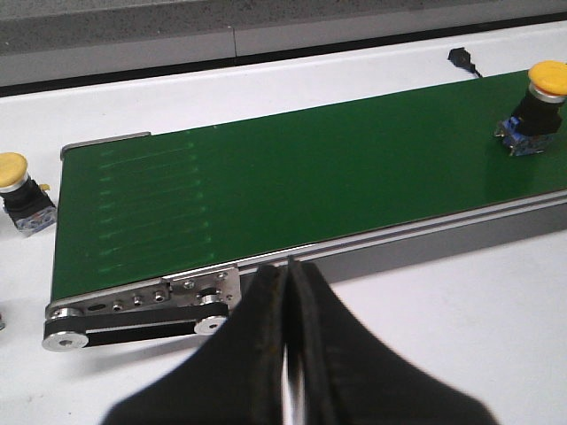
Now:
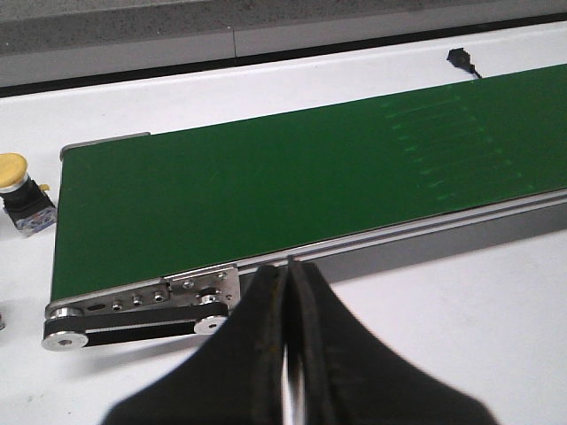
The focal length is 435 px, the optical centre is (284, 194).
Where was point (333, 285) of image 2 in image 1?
[333, 285]
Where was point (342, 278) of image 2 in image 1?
[342, 278]
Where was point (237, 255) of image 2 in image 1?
[238, 255]
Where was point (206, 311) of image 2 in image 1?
[207, 311]
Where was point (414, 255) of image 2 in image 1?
[414, 255]
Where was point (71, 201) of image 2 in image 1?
[71, 201]
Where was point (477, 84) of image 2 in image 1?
[478, 83]
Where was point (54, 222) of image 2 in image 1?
[54, 222]
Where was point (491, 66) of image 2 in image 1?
[492, 66]
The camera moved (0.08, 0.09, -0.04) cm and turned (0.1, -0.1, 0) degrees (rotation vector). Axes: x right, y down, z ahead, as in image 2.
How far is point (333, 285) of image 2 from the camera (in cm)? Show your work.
Same point in image 1: (333, 285)
Lens distortion: small
Corrected for the turn = (333, 285) rotated by (-0.1, 0.1, 0) degrees = (334, 286)
Shift in x = 334 - 333 = 1 px, too small to triangulate
Depth: about 38.7 cm
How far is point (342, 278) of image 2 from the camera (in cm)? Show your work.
Same point in image 1: (342, 278)
Lens distortion: small
Corrected for the turn = (342, 278) rotated by (-0.1, 0.1, 0) degrees = (343, 279)
Shift in x = 343 - 342 = 1 px, too small to triangulate
Depth: about 38.9 cm
